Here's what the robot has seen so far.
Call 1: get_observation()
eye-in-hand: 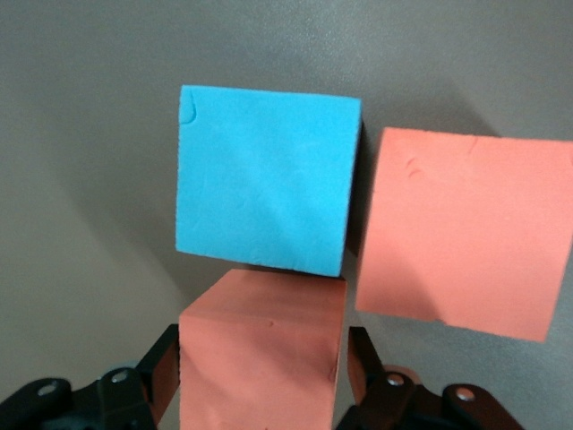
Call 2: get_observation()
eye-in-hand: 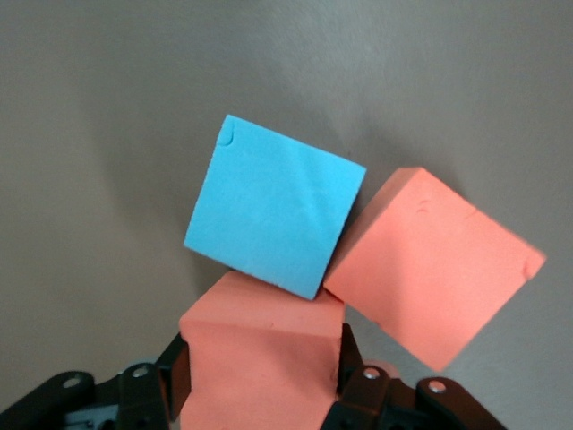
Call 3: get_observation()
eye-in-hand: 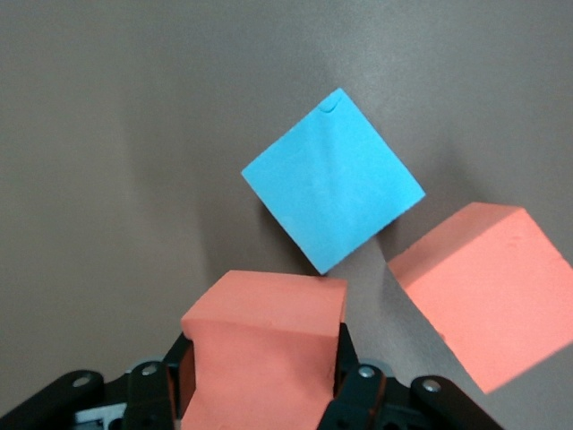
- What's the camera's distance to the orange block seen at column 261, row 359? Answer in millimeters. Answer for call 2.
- Roughly 127 mm.
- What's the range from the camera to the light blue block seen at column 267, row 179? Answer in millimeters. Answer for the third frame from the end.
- Roughly 116 mm.
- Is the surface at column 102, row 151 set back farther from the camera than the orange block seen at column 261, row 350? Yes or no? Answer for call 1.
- Yes.
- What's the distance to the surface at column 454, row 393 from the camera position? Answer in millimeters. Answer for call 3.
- Roughly 103 mm.
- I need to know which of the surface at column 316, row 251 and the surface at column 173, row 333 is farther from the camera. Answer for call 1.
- The surface at column 173, row 333.
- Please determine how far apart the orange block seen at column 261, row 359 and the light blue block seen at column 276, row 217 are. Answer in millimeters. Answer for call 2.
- Roughly 55 mm.
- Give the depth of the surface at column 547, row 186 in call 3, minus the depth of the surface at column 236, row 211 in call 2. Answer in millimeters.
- 53 mm.
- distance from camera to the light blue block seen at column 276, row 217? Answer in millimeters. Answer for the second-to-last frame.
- Roughly 143 mm.
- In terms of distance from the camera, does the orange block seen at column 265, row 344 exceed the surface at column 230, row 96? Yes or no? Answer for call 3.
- No.
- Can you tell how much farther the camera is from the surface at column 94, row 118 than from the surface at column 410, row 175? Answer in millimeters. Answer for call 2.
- Roughly 73 mm.
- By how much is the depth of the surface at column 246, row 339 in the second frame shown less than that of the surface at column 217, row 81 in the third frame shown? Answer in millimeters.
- 94 mm.
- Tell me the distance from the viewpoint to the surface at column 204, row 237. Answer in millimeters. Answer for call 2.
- Roughly 148 mm.
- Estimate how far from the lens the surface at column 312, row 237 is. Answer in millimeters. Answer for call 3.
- Roughly 158 mm.
